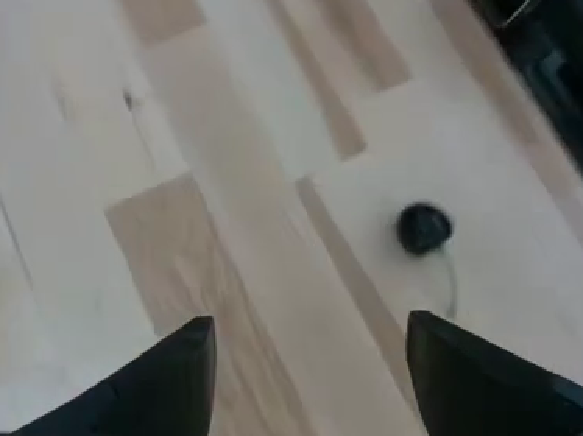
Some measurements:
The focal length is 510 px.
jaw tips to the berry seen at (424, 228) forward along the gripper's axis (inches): 5.4
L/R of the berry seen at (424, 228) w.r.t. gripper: right
